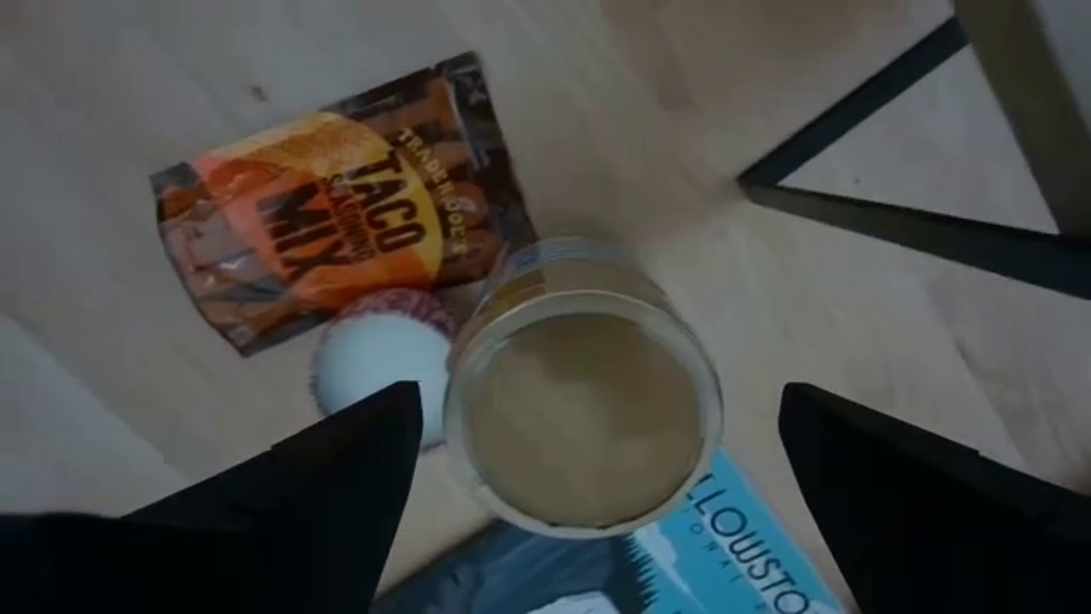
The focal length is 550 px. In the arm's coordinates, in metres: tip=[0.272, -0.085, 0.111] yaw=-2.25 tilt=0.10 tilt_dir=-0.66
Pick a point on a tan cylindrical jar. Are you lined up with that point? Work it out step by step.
Tan cylindrical jar: at (580, 384)
Going straight down, the gripper lands at: (602, 392)
Error right in the image ~ -0.005 m
Error up in the image ~ 0.001 m
Image right, in the arm's axes = (cos(yaw), sin(yaw)) = (cos(-2.25), sin(-2.25)) = (-0.628, -0.778)
Image up, in the arm's axes = (-sin(yaw), cos(yaw)) = (0.778, -0.628)
Move = error right * image right + error up * image up = -0.005 * (-0.628, -0.778) + 0.001 * (0.778, -0.628) = (0.004, 0.003) m
Target = tip + move = (0.272, -0.085) + (0.004, 0.003) = (0.276, -0.082) m
Length of the move = sqrt(0.004**2 + 0.003**2) = 0.005 m
Lined up (within 0.02 m)? 0.005 < 0.02, so yes
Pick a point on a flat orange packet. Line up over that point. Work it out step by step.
Flat orange packet: at (333, 196)
Going straight down, the gripper lands at: (602, 392)
Error right in the image ~ -0.090 m
Error up in the image ~ 0.034 m
Image right, in the arm's axes = (cos(yaw), sin(yaw)) = (cos(-2.25), sin(-2.25)) = (-0.628, -0.778)
Image up, in the arm's axes = (-sin(yaw), cos(yaw)) = (0.778, -0.628)
Move = error right * image right + error up * image up = -0.090 * (-0.628, -0.778) + 0.034 * (0.778, -0.628) = (0.083, 0.049) m
Target = tip + move = (0.272, -0.085) + (0.083, 0.049) = (0.355, -0.036) m
Length of the move = sqrt(0.083**2 + 0.049**2) = 0.096 m
Lined up already (within 0.02 m)? 0.096 >= 0.02, so no
